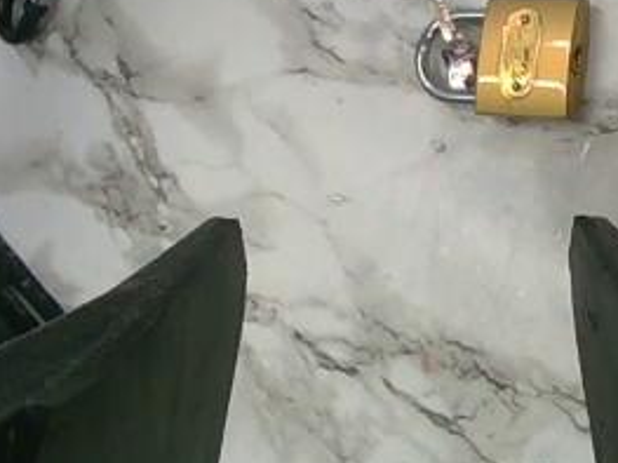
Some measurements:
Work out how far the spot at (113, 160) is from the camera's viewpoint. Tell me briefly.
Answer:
The camera is 39.8 centimeters from the spot at (113, 160).
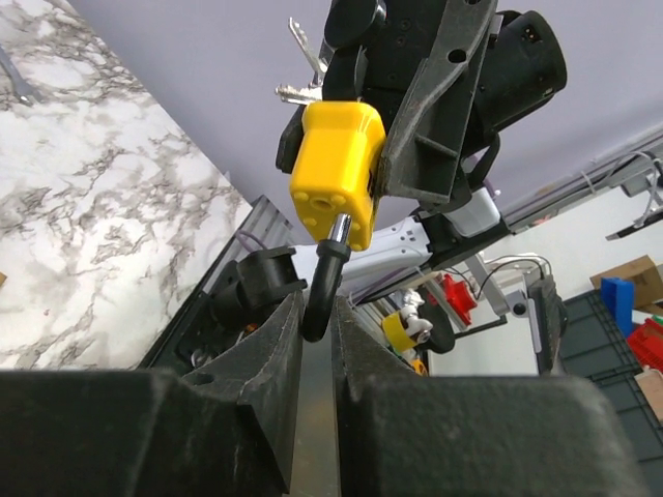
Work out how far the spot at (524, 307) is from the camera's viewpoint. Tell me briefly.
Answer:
The camera is 77.0 centimeters from the spot at (524, 307).
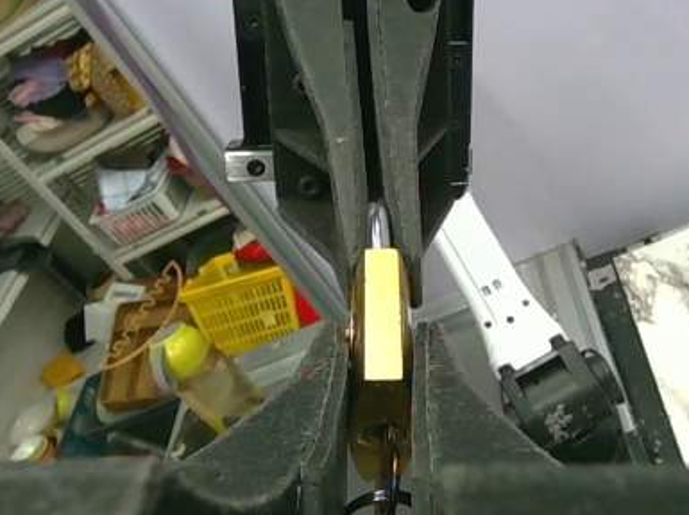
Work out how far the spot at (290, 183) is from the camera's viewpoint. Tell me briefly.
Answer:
The camera is 21.5 centimeters from the spot at (290, 183).
